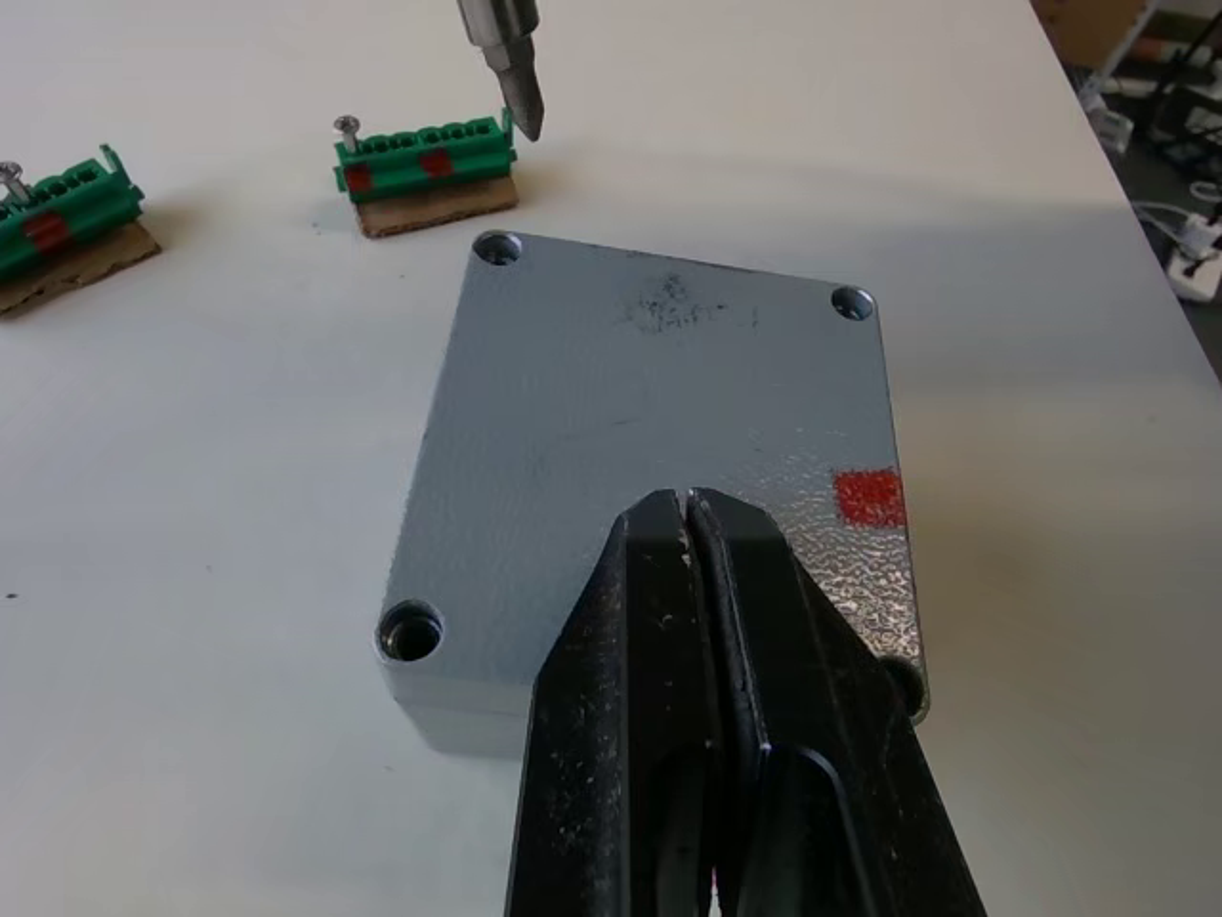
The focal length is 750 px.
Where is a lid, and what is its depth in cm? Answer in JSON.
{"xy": [650, 409], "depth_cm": 11.7}
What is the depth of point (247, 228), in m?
0.196
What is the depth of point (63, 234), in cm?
17.7
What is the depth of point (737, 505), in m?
0.097
